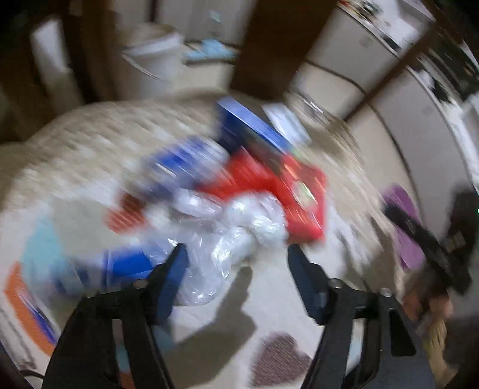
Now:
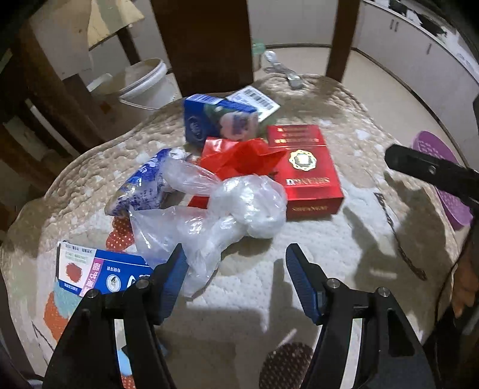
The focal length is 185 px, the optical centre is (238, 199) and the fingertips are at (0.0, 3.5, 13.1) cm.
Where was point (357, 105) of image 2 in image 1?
[356, 152]
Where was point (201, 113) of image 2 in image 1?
[238, 126]
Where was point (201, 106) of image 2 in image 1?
[240, 122]
